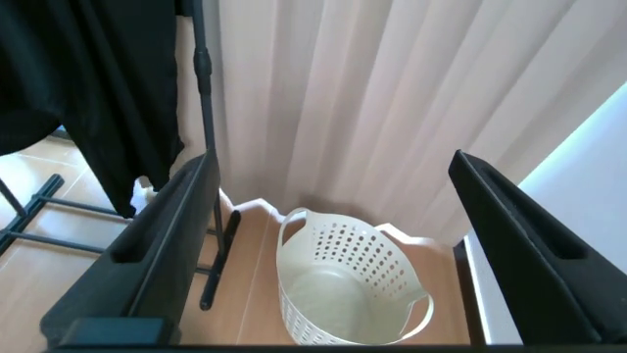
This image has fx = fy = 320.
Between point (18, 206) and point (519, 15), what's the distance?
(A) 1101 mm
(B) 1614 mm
(B)

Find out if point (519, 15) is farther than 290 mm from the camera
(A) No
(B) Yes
(B)

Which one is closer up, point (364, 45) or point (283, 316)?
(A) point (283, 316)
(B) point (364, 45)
(B)

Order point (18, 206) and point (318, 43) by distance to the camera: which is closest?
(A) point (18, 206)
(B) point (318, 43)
(B)

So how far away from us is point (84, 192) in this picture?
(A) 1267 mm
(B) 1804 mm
(A)

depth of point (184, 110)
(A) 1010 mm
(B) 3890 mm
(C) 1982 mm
(A)

